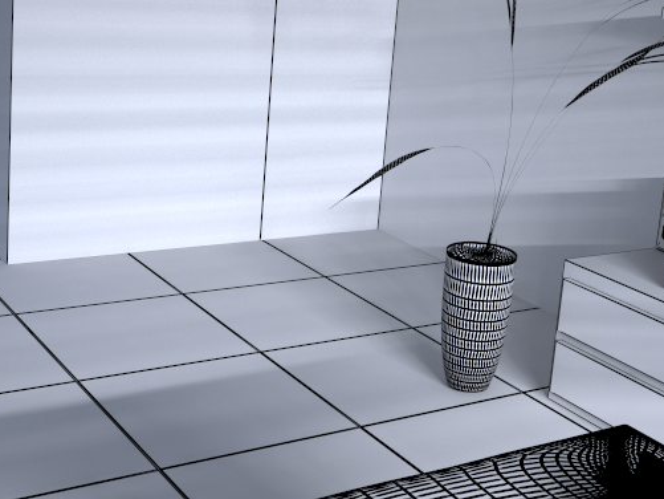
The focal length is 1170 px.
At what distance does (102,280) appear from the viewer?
173 inches

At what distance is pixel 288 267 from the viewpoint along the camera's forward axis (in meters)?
4.72

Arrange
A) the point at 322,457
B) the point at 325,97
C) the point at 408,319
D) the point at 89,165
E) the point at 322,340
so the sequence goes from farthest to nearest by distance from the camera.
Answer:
1. the point at 325,97
2. the point at 89,165
3. the point at 408,319
4. the point at 322,340
5. the point at 322,457

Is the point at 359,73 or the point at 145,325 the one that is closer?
the point at 145,325

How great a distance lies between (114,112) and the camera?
14.9 feet

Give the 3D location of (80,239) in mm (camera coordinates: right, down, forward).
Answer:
(-973, -43, 4629)

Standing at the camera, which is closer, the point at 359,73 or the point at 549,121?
the point at 549,121

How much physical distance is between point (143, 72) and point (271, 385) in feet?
5.13

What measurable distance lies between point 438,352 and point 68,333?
3.96ft

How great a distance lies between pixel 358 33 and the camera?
5015mm

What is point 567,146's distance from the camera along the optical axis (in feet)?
13.9

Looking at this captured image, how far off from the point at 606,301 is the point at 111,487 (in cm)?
144

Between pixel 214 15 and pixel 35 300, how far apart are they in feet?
4.35

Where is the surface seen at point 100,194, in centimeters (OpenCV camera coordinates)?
(-90, -22, 462)

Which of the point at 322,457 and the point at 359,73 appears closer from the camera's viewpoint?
the point at 322,457

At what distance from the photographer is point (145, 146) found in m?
4.65

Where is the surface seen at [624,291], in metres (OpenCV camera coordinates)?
(0.83, 0.12, 3.30)

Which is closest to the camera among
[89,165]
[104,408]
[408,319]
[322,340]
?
[104,408]

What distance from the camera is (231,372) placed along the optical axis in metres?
3.67

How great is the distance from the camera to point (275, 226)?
5075mm

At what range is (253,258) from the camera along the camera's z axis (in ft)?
15.8

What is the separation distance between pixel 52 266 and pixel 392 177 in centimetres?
155

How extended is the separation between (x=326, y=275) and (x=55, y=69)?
1.30 metres
